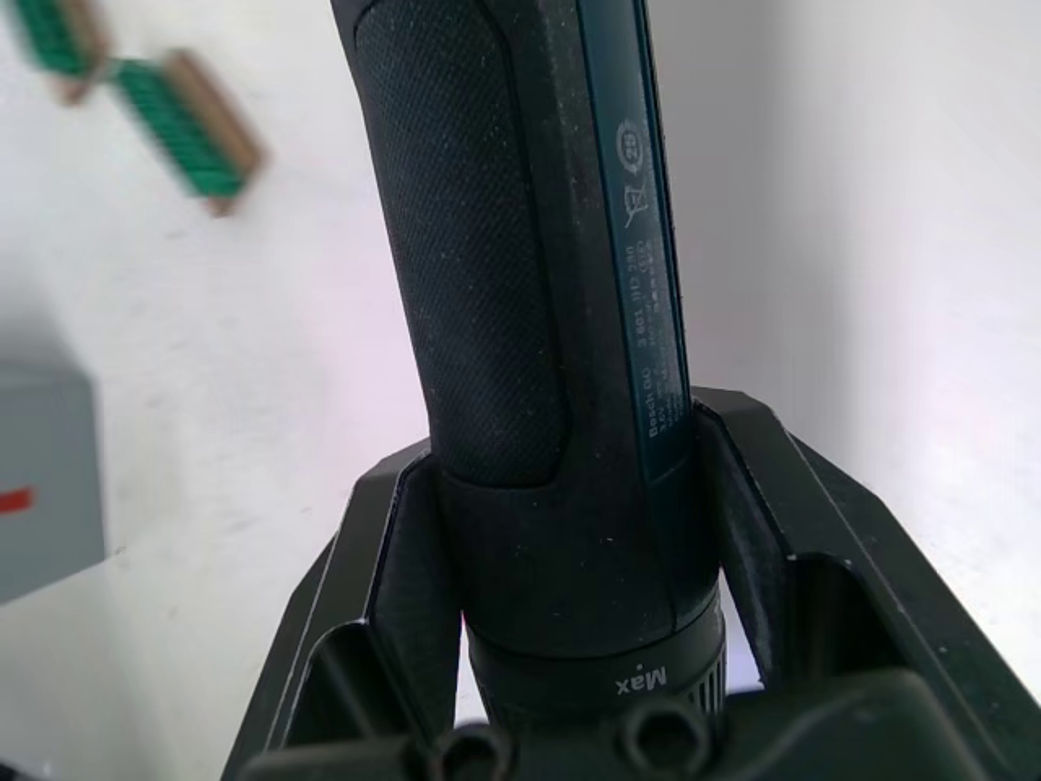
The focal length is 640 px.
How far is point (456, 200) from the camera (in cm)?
6.8
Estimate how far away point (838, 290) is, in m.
0.127
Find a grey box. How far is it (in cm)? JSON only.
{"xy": [41, 472], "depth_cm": 22.1}
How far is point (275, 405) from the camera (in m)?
0.188
